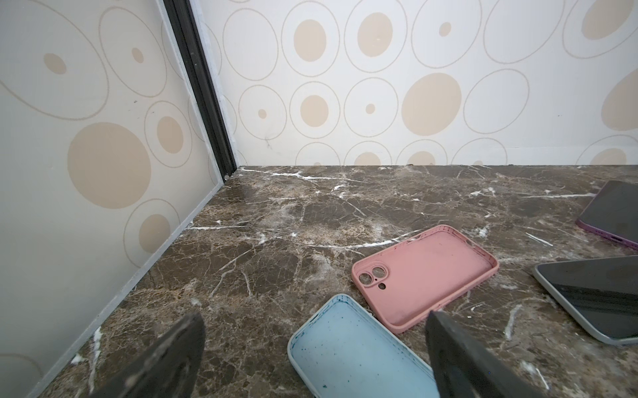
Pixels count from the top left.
Should the end effector go left or right so it's aligned with the pink case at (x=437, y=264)?

right

gripper pushed 6 centimetres where it points... still short of the pink case?

yes

